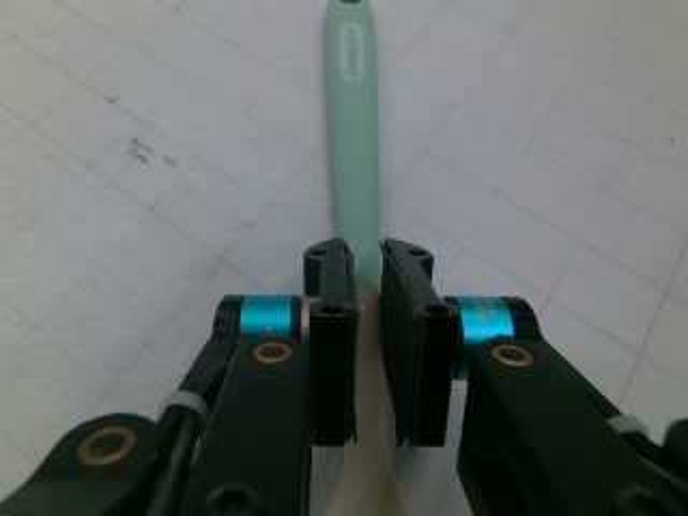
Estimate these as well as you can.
The range from the camera to pixel <667, 102> is 15 centimetres.
In the real scene, pixel <667, 102> and the slim mint-green utensil handle at <351, 140> are separated by 10 centimetres, point to point.
Measured from the camera, the slim mint-green utensil handle at <351, 140> is 13 centimetres away.
The distance between the lens and pixel <420, 373> is 8 centimetres.
Looking at pixel <50, 241> and pixel <246, 379>, the camera sits closer to pixel <246, 379>.
Checking pixel <138, 239> against pixel <353, 441>, the farther from the camera turns out to be pixel <138, 239>.
Pixel <658, 259> lies at roughly 13 centimetres from the camera.
